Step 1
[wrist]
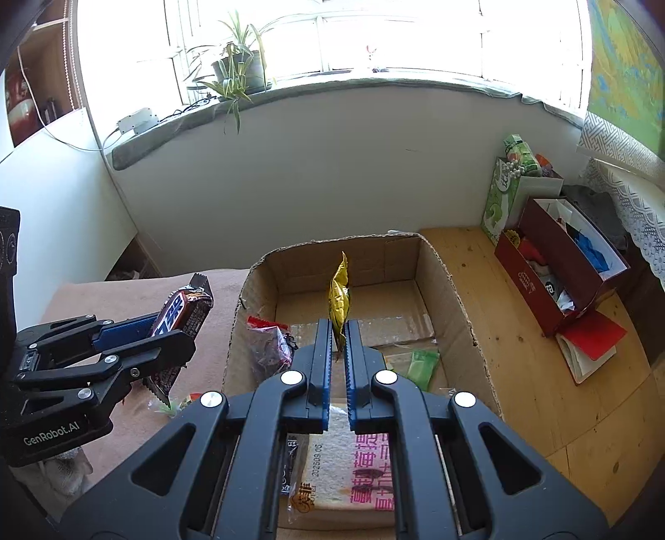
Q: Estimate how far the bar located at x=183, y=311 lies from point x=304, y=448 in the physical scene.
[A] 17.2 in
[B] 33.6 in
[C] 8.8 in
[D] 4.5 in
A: D
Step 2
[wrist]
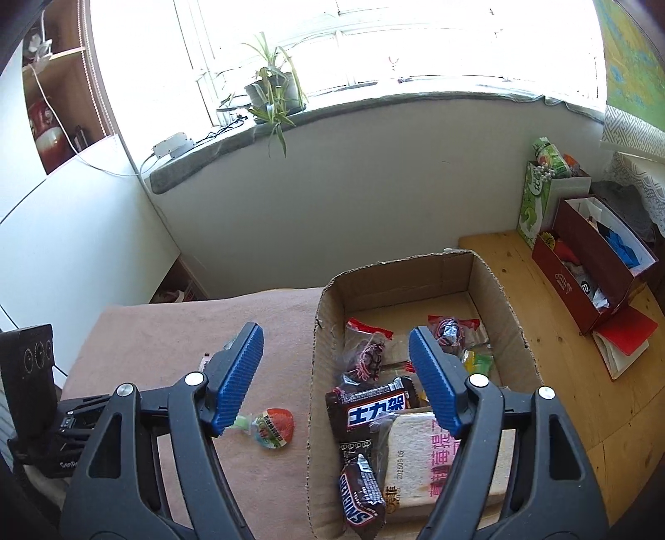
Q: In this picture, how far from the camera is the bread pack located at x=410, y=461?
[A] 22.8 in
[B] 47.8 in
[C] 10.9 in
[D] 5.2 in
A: D
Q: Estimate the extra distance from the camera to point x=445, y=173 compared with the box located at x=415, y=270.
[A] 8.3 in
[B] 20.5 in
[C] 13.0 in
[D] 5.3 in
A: C
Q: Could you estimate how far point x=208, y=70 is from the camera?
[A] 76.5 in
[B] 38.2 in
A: B
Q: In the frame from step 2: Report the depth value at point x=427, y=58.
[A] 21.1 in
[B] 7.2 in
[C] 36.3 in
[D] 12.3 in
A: C
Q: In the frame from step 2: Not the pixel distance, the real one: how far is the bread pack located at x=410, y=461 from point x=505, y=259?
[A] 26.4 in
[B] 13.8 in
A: A
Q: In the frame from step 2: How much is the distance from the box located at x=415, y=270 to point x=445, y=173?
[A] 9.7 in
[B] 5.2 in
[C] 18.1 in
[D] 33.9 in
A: C
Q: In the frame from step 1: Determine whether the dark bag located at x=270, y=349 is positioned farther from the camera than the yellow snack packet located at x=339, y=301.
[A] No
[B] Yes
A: B
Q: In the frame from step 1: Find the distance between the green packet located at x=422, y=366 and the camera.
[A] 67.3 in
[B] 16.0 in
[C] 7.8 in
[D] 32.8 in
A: C
